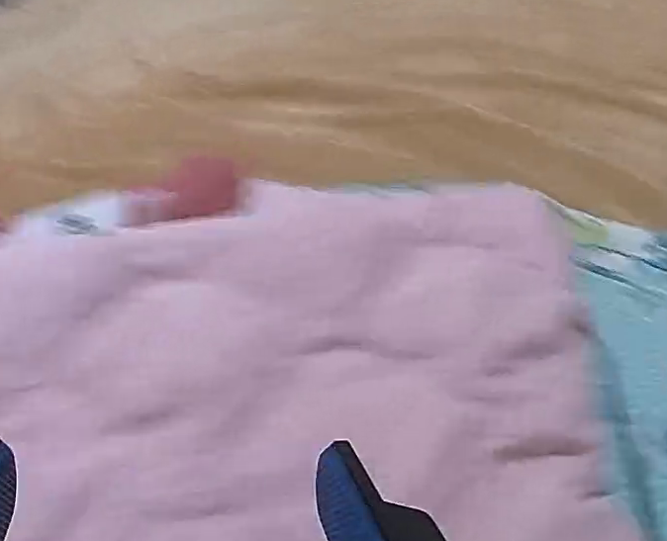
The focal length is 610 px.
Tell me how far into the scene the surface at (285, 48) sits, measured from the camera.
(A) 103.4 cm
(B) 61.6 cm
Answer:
(B)
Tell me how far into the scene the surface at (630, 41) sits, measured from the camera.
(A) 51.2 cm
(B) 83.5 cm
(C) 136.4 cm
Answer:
(A)
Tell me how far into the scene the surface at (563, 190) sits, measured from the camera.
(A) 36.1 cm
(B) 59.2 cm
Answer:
(A)
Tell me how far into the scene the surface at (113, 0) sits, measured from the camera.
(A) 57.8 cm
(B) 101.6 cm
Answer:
(B)
